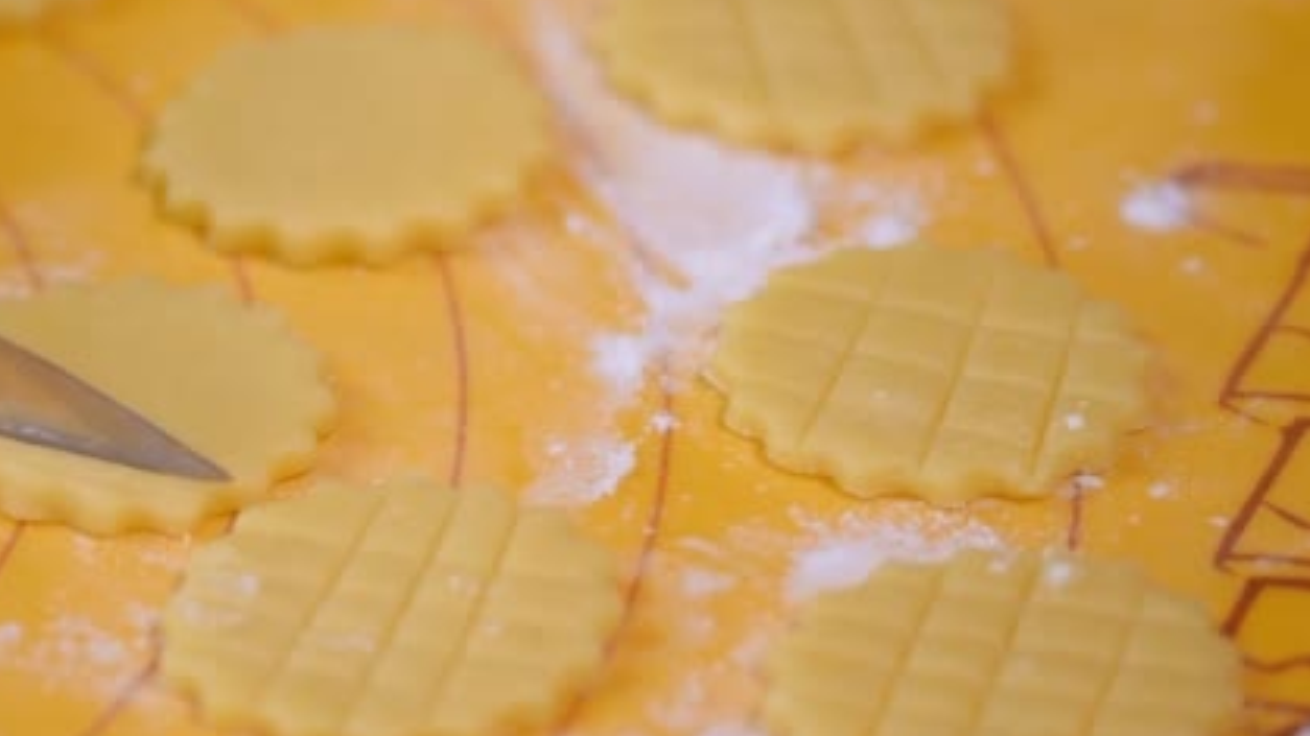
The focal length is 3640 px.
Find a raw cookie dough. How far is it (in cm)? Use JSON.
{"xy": [393, 618], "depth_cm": 43.2}
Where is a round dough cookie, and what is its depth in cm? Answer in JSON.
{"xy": [158, 377], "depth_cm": 46.8}
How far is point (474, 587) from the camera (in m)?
0.436
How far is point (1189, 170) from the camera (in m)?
0.518
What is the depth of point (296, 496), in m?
0.455
